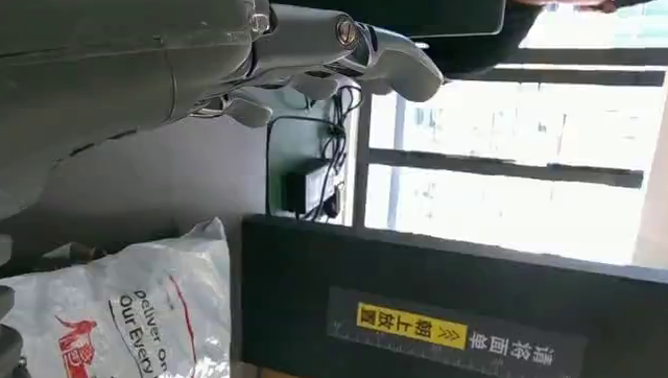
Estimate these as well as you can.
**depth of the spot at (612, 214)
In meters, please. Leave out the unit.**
1.814

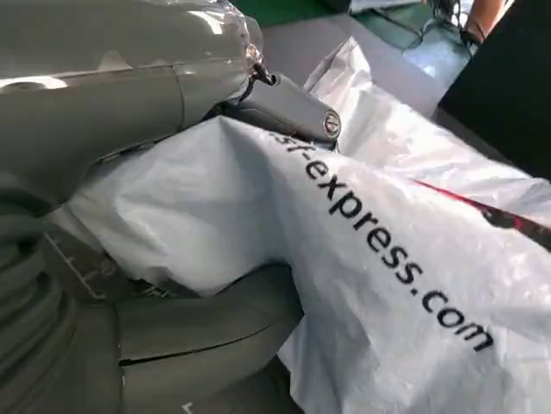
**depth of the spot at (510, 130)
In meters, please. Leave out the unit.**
0.254

